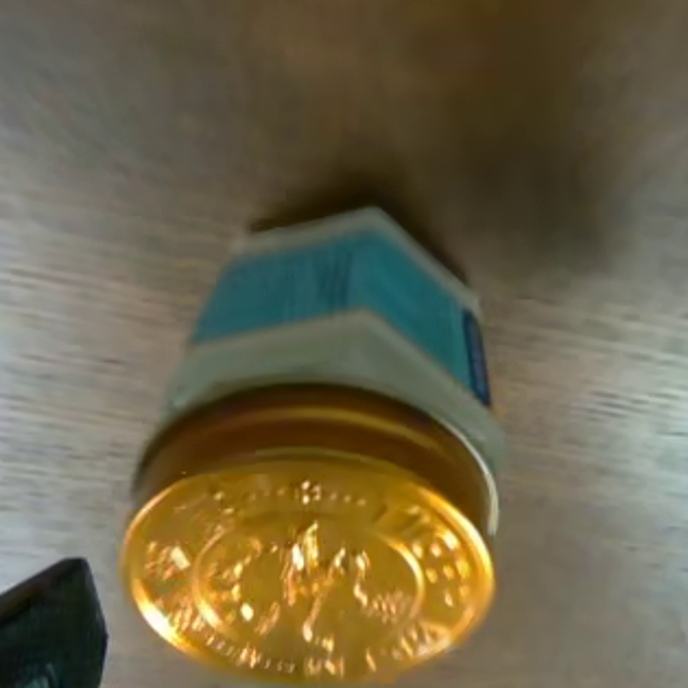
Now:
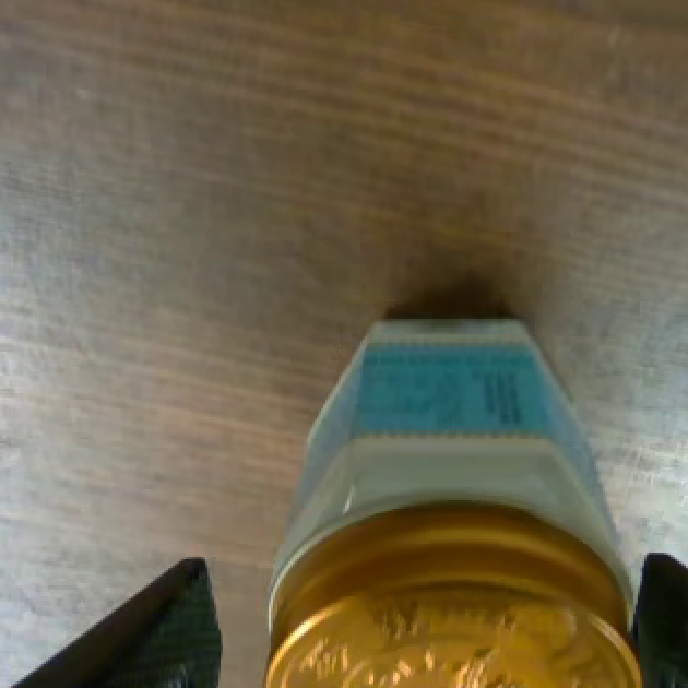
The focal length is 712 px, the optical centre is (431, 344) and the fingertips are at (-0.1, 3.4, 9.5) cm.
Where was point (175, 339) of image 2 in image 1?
[115, 205]
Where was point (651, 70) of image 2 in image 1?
out of view
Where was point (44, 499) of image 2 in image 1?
out of view
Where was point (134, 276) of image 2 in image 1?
[64, 133]
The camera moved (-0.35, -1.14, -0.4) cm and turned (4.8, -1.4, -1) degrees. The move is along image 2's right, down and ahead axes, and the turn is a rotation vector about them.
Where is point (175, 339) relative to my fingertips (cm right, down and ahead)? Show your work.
Same point in image 1: (115, 205)
Lens distortion: small
Corrected for the turn = (115, 205) rotated by (-4.8, 1.4, 1) degrees = (141, 262)
Parallax in y = 262 - 339 = -77 px
Pixels from centre = 262 - 344 = -82 px
Depth = (focal length * move down - pixels from centre * move ahead) / parallax = (712 * (-1.14) - (-82) * (-0.4)) / (-77) = (-811.68 - 32.8) / (-77) = -844.48 / (-77) = 11.0 cm
Right of the camera = (x - centre x) * depth / focal length = (175 - 431) * 11.0 / 712 = -4.0 cm
Down from the camera = (y - centre y) * depth / focal length = (339 - 344) * 11.0 / 712 = -0.1 cm
Offset = (right, down, depth) - fingertips = (-4.0, -0.1, 11.0) - (-0.1, 3.4, 9.5) = (-3.9, -3.5, 1.5) cm
Between the fingers? no
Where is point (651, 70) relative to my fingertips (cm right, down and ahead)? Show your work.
Same point in image 1: out of view, so can't triangulate
Depth: about 9.0 cm
Right of the camera = (x - centre x) * depth / focal length = (651 - 431) * 9.0 / 712 = 2.8 cm
Down from the camera = (y - centre y) * depth / focal length = (70 - 344) * 9.0 / 712 = -3.5 cm
Offset = (right, down, depth) - fingertips = (2.8, -3.5, 9.0) - (-0.1, 3.4, 9.5) = (2.9, -6.9, -0.5) cm
Between the fingers? no
